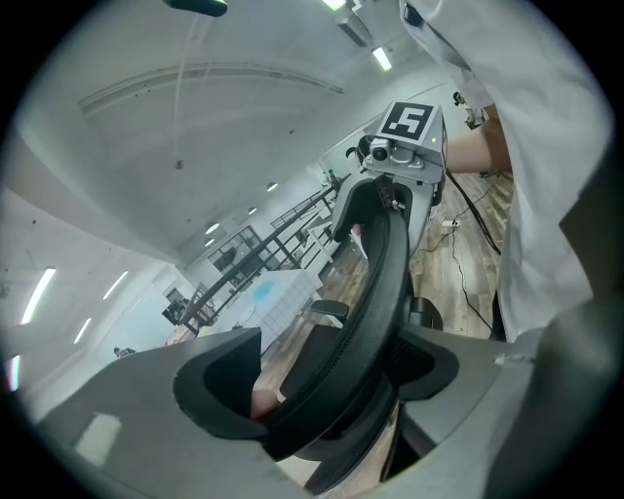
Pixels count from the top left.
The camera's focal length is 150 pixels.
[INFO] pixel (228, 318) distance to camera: 1179 millimetres
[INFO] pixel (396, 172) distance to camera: 163 millimetres
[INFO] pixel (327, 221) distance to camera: 2007 millimetres
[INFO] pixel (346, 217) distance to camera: 187 millimetres
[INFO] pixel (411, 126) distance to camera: 130 millimetres
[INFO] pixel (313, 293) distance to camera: 1144 millimetres
